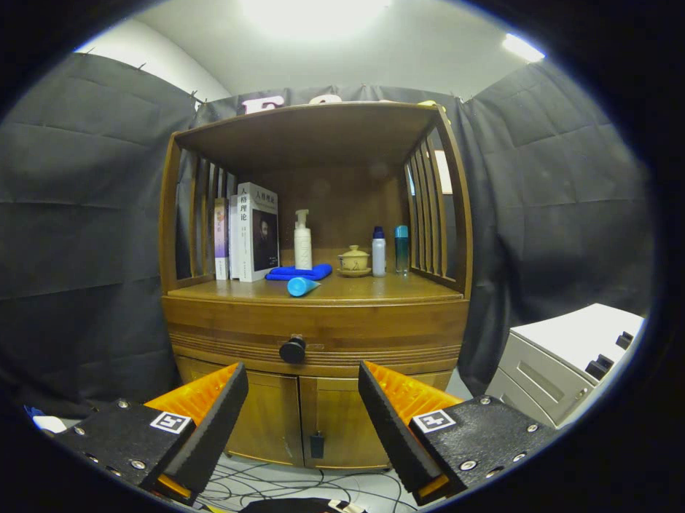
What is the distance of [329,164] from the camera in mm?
671

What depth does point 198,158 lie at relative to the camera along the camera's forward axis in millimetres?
457

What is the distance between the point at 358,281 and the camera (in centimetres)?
51.9

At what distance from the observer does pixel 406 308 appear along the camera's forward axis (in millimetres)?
336

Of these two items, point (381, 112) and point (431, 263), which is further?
point (431, 263)

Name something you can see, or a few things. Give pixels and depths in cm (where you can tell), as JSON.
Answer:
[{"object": "countertop", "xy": [383, 288]}, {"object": "blue tube", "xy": [302, 286], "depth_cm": 36.6}, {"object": "drawer", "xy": [314, 335], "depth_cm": 34.2}, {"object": "pump bottle", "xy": [304, 240], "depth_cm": 60.2}, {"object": "wooden cabinet", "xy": [194, 321], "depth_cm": 34.9}, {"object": "lidded cup", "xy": [353, 260], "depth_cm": 57.6}]

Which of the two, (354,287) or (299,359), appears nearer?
(299,359)

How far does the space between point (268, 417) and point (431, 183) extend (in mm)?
648

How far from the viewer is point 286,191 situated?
27.67 inches

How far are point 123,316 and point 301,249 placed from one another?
0.817 metres

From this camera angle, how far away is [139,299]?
719 millimetres

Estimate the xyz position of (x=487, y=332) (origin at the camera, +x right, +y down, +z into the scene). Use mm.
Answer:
(797, 444, 1040)

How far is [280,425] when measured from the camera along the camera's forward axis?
0.350 m

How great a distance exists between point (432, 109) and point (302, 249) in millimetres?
481

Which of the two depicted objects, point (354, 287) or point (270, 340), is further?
point (354, 287)

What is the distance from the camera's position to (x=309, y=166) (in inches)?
26.71

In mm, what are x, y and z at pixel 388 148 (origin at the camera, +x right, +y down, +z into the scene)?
(128, -313, 546)

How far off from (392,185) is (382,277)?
1.078ft
